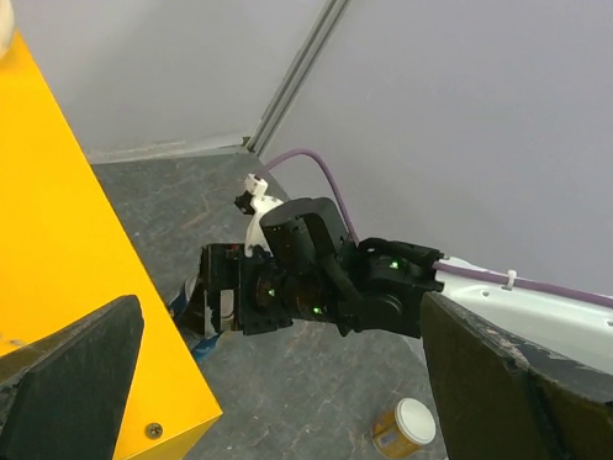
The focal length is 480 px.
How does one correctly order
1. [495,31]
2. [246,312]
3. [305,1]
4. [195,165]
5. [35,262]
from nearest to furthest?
[35,262]
[246,312]
[495,31]
[305,1]
[195,165]

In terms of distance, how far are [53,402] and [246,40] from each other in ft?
2.766

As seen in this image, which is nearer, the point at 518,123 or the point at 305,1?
the point at 518,123

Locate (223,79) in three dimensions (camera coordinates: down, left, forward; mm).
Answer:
(-276, 152, 883)

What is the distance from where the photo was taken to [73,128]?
737mm

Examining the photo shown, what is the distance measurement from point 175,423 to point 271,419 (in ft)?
1.500

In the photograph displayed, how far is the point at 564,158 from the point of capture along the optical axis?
0.726 metres

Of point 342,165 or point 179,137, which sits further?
point 342,165

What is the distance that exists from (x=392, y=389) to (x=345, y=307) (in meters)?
0.439

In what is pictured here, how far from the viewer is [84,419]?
0.104 metres

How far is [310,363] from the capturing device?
750mm

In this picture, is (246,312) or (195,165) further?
(195,165)

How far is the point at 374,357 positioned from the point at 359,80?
1.675 feet

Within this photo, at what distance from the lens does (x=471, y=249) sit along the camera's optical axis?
0.844 metres

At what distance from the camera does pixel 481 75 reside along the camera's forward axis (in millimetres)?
780

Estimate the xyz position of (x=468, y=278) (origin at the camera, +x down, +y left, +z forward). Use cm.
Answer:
(4.1, -13.6, 41.0)

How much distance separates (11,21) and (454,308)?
32.9 cm

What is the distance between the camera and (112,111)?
76.5cm

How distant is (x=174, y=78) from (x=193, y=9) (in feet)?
0.400

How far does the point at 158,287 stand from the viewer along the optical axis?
27.54 inches

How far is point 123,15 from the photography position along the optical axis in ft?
2.135

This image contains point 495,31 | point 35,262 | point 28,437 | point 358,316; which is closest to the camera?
point 28,437

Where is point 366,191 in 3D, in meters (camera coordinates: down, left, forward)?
(-0.075, -0.118, 0.958)
